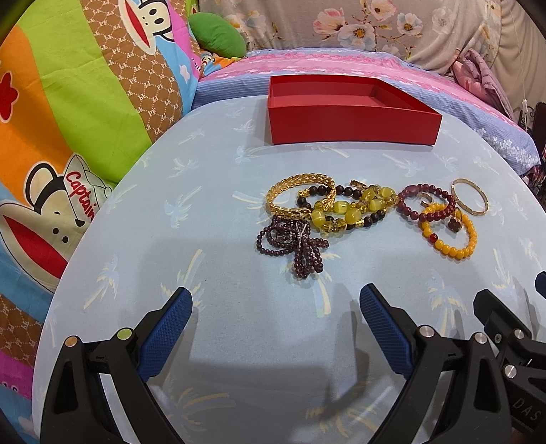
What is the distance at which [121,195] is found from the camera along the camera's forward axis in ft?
0.75

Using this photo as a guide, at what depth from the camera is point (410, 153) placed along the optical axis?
0.755ft

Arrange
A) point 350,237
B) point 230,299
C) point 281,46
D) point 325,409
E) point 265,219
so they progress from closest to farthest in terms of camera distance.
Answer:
point 325,409
point 230,299
point 350,237
point 265,219
point 281,46

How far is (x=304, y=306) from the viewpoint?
0.412ft

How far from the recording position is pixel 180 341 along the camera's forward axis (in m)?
0.11

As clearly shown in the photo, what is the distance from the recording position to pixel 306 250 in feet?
0.47

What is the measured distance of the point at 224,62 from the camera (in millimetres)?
682

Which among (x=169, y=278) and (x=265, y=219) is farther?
(x=265, y=219)

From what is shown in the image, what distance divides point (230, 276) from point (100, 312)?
0.12 meters

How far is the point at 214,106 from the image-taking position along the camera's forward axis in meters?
0.43

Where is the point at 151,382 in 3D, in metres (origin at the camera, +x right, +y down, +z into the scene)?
(-0.075, 0.099, 0.093)

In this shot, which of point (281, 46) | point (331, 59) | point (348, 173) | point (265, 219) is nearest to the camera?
point (265, 219)

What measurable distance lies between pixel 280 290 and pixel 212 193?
120mm

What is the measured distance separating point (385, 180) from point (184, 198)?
7.99 inches

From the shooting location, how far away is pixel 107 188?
0.891 ft

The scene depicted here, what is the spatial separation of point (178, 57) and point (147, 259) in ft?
1.69

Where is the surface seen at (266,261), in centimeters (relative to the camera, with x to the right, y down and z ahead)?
(-0.4, 2.7, 15.0)

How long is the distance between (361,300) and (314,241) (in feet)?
0.18

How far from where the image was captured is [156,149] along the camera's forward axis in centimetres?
30.2

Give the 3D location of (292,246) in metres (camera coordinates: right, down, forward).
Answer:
(0.014, 0.017, 0.152)

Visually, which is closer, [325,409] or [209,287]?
[325,409]

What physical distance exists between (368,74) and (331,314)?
0.65 m

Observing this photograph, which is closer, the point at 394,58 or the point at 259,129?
the point at 259,129
